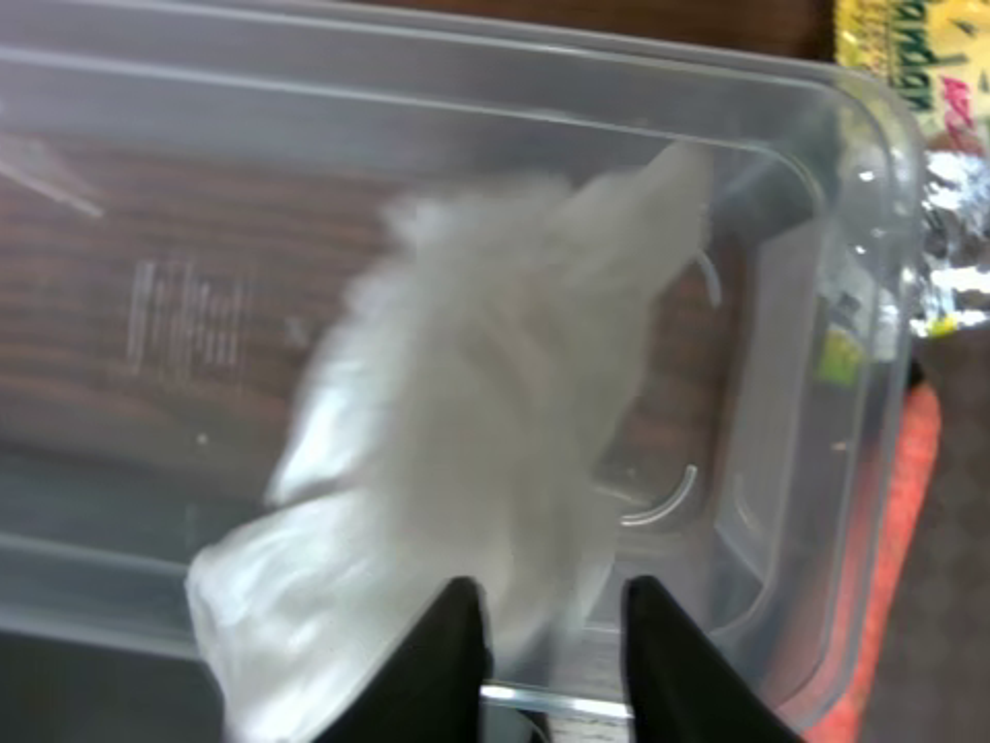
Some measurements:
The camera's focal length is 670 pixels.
(1) Determine the left-right offset of the white tissue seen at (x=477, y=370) from the fingertips. (in inches)
Solution: Left by 0.9 inches.
(2) Along the approach direction, how far is the white tissue past the fingertips? (in inches)
Solution: 4.8 inches.
